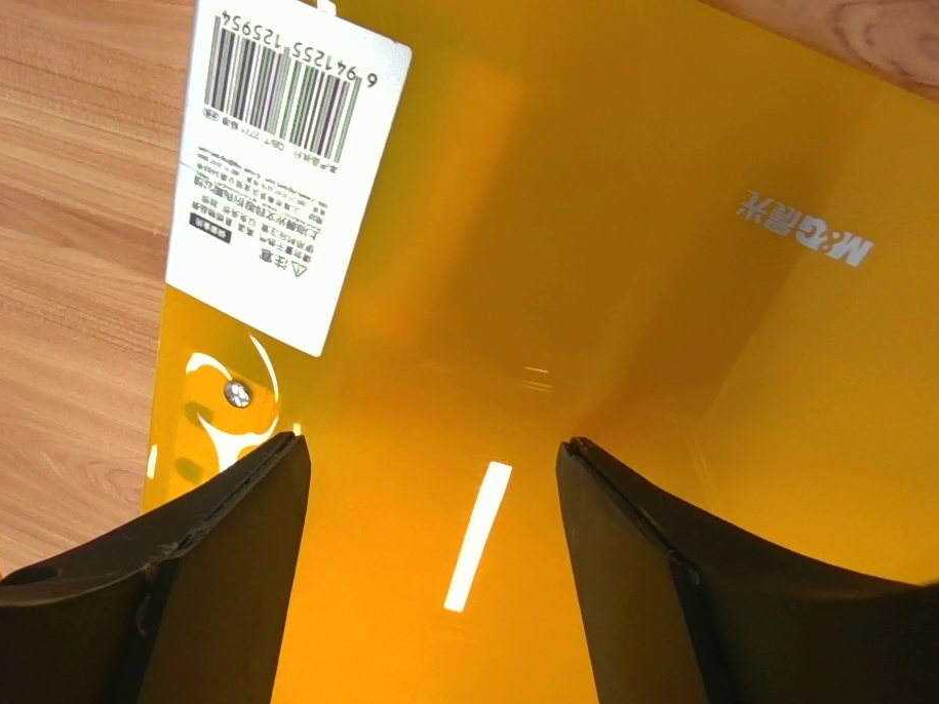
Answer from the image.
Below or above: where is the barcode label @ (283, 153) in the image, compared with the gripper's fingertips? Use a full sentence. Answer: In the image, the barcode label @ (283, 153) is above the gripper's fingertips.
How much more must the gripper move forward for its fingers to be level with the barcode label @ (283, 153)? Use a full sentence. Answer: In the gripper's forward direction, the gap from the tips to the barcode label @ (283, 153) measures 3.5 cm.
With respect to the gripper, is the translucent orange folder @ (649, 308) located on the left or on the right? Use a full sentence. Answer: The translucent orange folder @ (649, 308) is positioned to the gripper's right.
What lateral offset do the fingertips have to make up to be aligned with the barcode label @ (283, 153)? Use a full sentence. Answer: I need to move sideways to line up with the barcode label @ (283, 153), and the move is 2.9 cm to the left.
